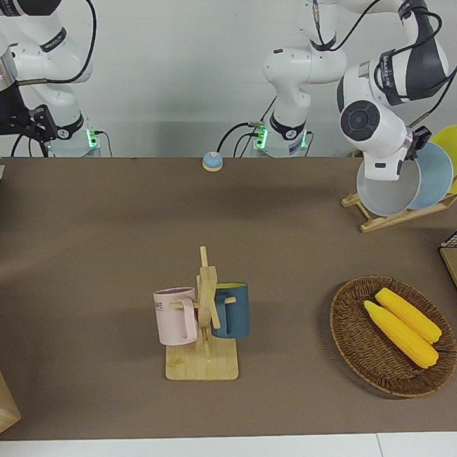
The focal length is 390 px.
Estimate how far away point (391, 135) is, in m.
0.730
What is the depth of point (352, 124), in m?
0.715
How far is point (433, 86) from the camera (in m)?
0.678
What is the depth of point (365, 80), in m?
0.731
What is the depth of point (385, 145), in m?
0.741
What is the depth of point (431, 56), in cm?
66.2
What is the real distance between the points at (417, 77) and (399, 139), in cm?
12.7
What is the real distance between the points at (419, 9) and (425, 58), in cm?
10.8
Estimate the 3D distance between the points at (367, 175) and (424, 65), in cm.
24.3
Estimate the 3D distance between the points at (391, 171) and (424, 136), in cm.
15.5
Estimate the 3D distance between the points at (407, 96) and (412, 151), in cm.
18.0
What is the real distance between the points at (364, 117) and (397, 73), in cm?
9.3
